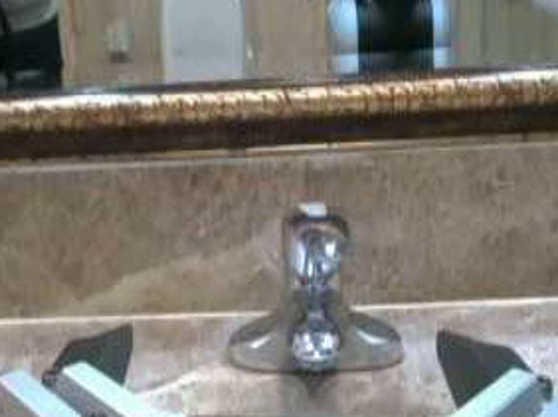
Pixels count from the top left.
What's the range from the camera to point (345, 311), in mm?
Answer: The camera is 527 mm from point (345, 311).
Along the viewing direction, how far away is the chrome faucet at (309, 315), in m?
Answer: Its depth is about 0.502 m.
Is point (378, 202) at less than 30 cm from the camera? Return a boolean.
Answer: False
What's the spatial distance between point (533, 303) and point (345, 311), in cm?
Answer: They're about 19.7 cm apart.
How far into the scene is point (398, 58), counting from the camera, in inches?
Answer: Roughly 46.2 in.
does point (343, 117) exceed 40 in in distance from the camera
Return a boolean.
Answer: False
